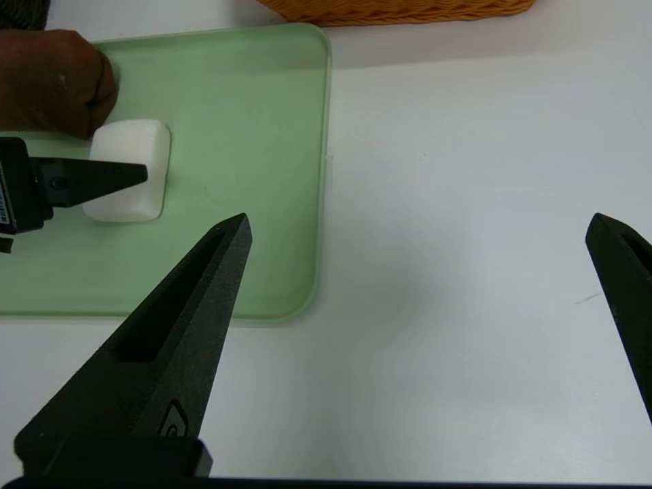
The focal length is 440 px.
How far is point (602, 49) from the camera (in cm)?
36.2
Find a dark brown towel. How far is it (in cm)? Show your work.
Pixel: (32, 75)
Opposite edges: (31, 129), (40, 31)
Size in pixels = √((40 - 31)² + (129 - 31)²) = 98 px
True size ≈ 8.4 cm
Depth = focal length × true size / size in pixels = 440 × 8.4 / 98 = 37.7 cm
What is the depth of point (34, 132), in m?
0.419
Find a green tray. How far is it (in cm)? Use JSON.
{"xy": [231, 85], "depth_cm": 40.1}
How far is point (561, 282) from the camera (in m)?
0.317
